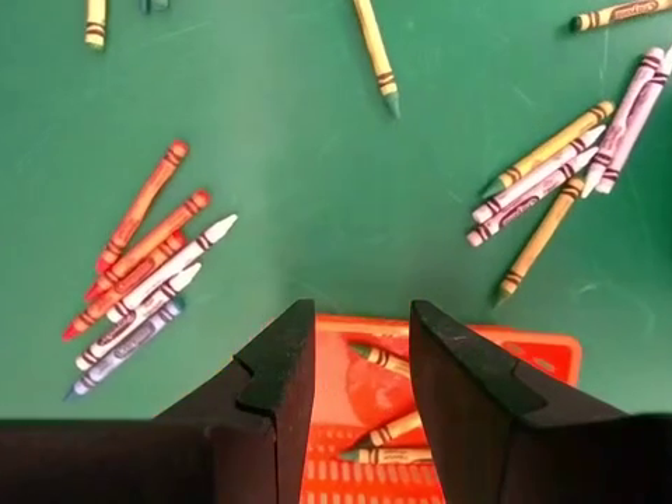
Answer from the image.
(1) How far off is the point at (661, 384) from whoever took this picture, in centimeters?
Solution: Close to 29.4 centimeters.
(2) Compared with the point at (458, 77), is the point at (532, 343) closer to the camera? (Y/N)
Solution: Y
(3) What's the camera's distance to the point at (72, 228), in centimeters?
Solution: Around 25.5 centimeters.
(4) How far is the point at (641, 242) from me, looking through this camera, in centimeters?
Solution: 28.2 centimeters from the camera.
